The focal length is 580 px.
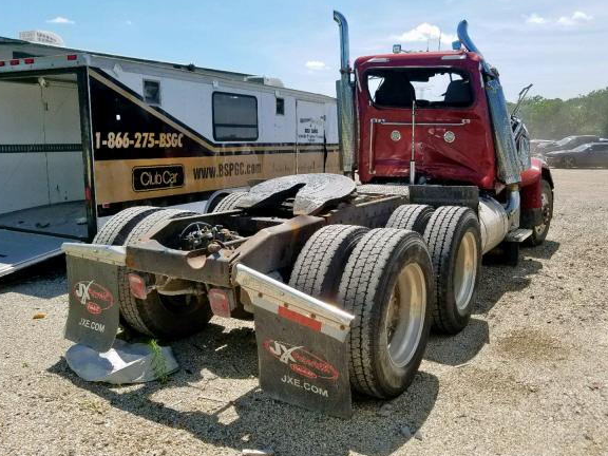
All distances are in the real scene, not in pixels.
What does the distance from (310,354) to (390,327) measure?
984 millimetres

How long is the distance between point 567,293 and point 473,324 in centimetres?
160

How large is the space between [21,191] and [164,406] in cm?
705

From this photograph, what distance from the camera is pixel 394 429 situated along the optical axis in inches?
129

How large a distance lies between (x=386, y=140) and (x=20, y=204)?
19.8 ft

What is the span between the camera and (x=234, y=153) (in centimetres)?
940

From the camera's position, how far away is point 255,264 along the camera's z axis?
350cm

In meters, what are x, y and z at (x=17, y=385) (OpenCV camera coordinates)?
(-1.90, 1.05, 3.87)

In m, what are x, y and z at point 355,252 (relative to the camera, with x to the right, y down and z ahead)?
(0.31, 0.15, 3.52)

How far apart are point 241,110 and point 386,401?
6806mm

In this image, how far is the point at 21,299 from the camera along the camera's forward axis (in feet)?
19.8

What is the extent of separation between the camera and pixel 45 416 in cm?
345

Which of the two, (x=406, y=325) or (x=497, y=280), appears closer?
(x=406, y=325)

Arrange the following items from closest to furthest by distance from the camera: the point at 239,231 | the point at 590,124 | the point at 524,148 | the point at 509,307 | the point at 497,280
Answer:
1. the point at 239,231
2. the point at 509,307
3. the point at 497,280
4. the point at 524,148
5. the point at 590,124

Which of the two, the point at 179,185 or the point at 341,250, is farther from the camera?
the point at 179,185

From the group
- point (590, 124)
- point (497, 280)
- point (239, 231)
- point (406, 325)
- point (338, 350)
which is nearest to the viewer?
point (338, 350)

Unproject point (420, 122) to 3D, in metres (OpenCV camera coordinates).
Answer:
(1.40, -1.26, 6.94)

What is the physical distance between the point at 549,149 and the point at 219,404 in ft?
112

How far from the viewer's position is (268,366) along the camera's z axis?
3260mm

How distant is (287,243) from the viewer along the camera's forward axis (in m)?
3.82

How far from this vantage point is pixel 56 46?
9.98 m

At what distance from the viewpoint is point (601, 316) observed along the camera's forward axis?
539cm

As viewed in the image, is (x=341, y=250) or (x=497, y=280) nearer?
(x=341, y=250)
